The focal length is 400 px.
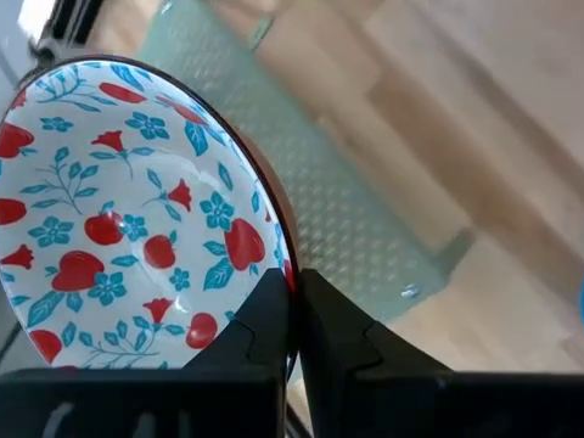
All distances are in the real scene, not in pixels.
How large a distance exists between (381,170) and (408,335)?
0.575 feet

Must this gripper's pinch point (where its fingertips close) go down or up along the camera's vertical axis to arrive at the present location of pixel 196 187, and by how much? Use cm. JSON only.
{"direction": "up", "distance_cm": 3.2}

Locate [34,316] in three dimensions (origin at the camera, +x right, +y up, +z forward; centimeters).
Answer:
(-10.2, -3.9, 14.7)

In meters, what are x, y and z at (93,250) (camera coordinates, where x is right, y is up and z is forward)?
(-0.086, -0.013, 0.163)

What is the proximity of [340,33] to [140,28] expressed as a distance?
329 millimetres

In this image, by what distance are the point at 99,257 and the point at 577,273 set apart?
0.366 meters

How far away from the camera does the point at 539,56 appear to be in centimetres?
33.2

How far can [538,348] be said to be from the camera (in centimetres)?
36.5

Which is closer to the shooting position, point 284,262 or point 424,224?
point 284,262

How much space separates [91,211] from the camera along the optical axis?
160mm

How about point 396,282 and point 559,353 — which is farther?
point 559,353

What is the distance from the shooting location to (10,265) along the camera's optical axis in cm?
14.7

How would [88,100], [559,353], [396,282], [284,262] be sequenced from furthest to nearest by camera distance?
1. [559,353]
2. [396,282]
3. [88,100]
4. [284,262]

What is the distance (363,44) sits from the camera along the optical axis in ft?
1.321

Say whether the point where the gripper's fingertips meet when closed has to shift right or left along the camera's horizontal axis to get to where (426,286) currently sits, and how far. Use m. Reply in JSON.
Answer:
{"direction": "right", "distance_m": 0.087}

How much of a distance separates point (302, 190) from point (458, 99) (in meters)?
0.176

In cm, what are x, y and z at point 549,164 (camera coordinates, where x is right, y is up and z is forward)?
(21.1, 4.5, 34.0)

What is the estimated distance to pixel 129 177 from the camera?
0.510 ft

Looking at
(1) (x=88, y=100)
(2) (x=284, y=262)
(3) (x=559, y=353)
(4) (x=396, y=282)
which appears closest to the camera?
(2) (x=284, y=262)

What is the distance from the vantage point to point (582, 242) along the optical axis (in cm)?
33.7

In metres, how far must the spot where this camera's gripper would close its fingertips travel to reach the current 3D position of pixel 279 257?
0.011

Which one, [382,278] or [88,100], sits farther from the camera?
[382,278]

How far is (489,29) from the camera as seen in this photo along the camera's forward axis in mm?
346

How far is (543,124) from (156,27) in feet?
1.153

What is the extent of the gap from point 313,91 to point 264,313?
0.396 meters

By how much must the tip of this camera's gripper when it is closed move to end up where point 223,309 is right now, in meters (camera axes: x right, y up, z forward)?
(-0.028, -0.015, 0.041)

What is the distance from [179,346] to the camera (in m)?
0.154
